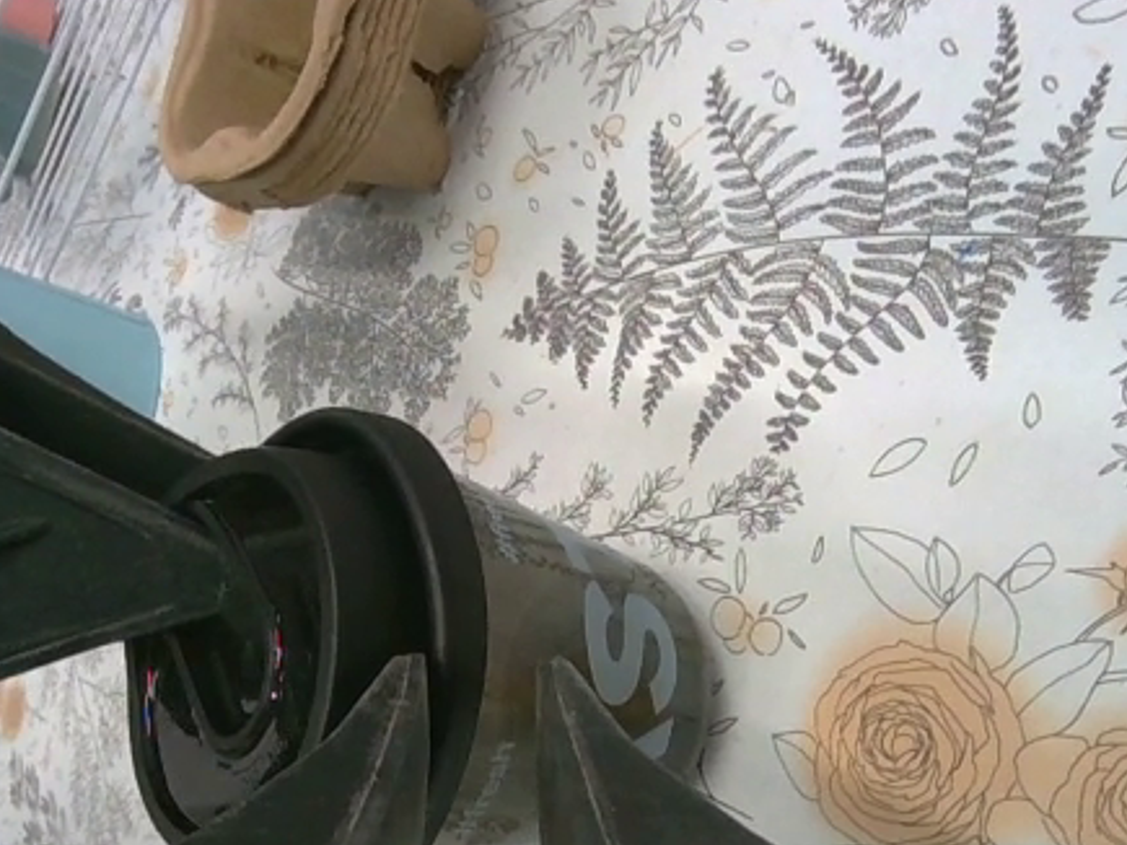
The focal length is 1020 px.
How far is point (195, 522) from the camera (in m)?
0.184
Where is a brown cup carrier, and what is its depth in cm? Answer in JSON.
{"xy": [325, 37], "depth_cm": 27.4}
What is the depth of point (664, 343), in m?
0.255
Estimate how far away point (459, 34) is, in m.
0.324
